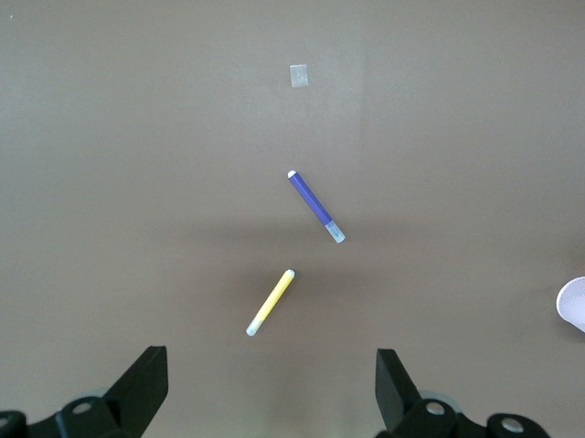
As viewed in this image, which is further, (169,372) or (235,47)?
(169,372)

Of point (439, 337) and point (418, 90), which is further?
point (439, 337)

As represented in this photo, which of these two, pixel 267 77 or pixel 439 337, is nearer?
pixel 267 77

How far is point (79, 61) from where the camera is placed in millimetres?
516

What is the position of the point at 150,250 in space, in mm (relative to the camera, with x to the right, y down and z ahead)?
(-236, 45, 575)

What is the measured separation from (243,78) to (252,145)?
97mm

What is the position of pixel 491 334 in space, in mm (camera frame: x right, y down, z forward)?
(325, 185, 582)

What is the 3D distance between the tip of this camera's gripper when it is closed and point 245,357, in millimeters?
482

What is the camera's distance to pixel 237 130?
0.529m

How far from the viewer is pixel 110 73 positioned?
0.518 metres

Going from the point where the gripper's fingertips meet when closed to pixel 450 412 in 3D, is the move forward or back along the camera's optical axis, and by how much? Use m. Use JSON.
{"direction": "back", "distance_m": 0.062}

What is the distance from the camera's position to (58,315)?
60.7cm

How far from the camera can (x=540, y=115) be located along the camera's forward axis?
0.506m

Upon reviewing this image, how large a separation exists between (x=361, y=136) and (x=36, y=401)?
29.38 inches

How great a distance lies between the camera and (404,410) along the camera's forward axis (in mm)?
113

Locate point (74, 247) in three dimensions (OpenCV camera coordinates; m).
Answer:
(-0.364, 0.041, 0.579)

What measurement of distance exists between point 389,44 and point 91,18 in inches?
16.77

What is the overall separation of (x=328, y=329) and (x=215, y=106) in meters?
0.398

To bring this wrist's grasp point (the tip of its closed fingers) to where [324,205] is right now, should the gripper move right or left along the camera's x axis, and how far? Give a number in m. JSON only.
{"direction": "right", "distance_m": 0.056}

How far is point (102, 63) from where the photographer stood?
0.515 metres

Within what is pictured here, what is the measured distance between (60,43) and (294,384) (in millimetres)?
652

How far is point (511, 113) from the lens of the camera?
0.507m

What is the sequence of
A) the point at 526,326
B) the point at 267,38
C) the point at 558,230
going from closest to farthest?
1. the point at 267,38
2. the point at 558,230
3. the point at 526,326

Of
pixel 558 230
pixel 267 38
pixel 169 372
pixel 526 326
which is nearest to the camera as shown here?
pixel 267 38

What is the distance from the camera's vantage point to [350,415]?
62.6 centimetres

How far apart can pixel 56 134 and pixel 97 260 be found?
20.7 centimetres

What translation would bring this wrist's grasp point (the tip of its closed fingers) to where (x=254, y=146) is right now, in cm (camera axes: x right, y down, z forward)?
(-5.1, -17.7, 36.8)
